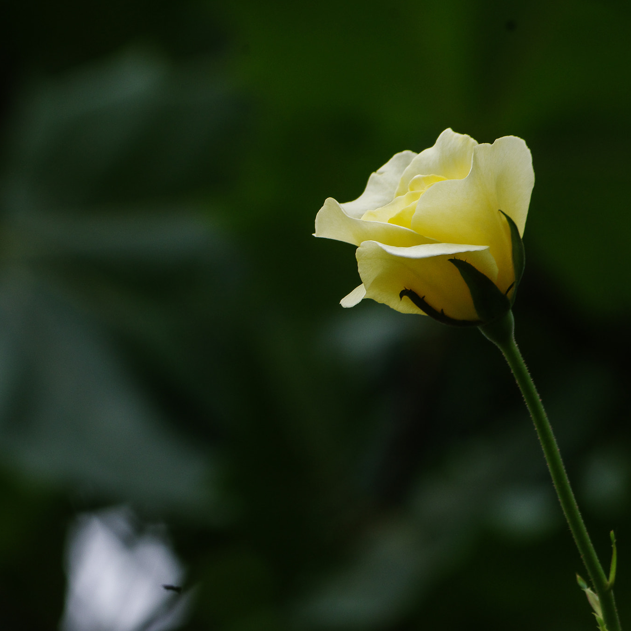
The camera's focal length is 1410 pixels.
Query: Could you tell me the width of the yellow petal near (482,203)? A rough figure will do.
Result: 33 mm
Query: Could you tell me how far apart the yellow petal near (482,203) and the rose bloom near (436,223) really are? A rough figure will do.
Result: 15 mm
Query: Exceeds 100 mm in width: the rose bloom?
Result: no
